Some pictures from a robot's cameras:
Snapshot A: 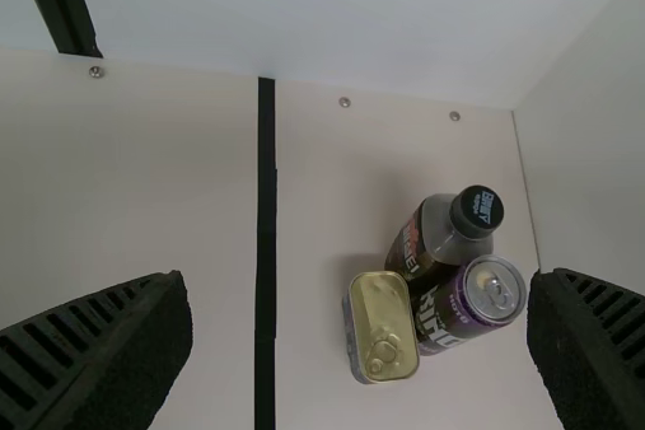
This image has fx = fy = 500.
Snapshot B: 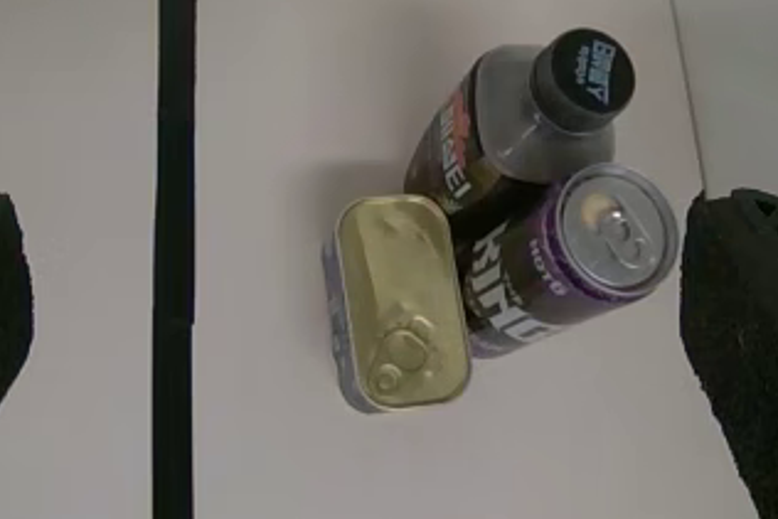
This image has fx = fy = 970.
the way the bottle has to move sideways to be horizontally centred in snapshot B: left.
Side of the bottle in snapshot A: right.
